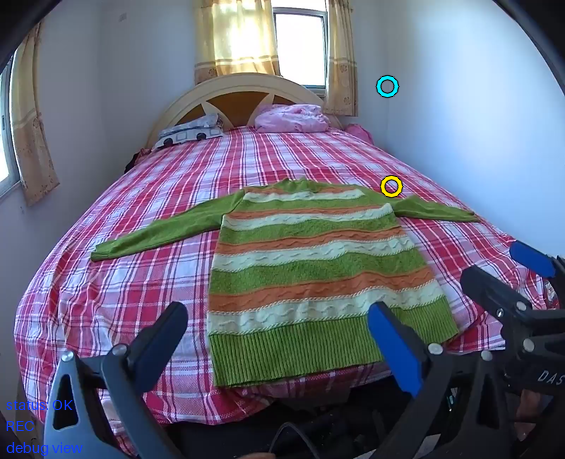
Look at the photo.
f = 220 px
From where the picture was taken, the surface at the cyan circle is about 1.644 m away.
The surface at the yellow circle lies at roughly 0.640 m from the camera.
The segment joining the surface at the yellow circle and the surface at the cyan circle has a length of 1.940 m.
